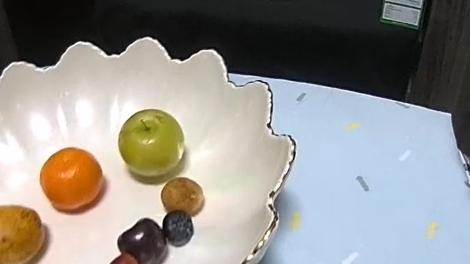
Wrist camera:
If the photo were read like a map with north at the top, which of the green apple or the small dark round fruit at (144,242) would be further north?
A: the small dark round fruit B: the green apple
B
In photo terms, if a rope tied to the green apple is pulled rightwards, does the green apple move toward the centre or away from the centre?
A: away from the centre B: toward the centre
B
Suppose the right arm holds the small dark round fruit at (144,242) and the left arm holds the green apple, each across its width. Which arm has its fingers farther apart, right arm or left arm?
A: left arm B: right arm
A
